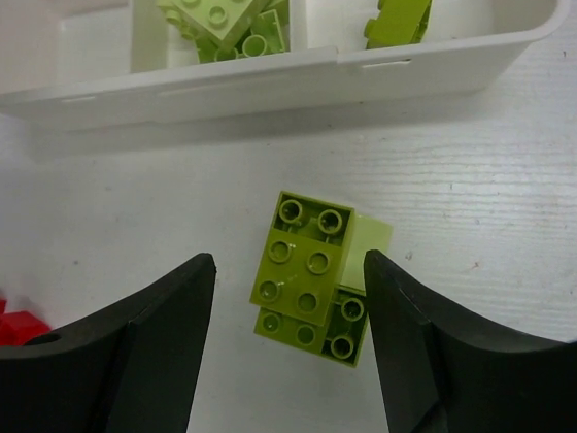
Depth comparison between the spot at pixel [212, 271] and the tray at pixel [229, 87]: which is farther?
the tray at pixel [229, 87]
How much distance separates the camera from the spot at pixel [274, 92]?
197 millimeters
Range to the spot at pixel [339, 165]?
220 millimeters
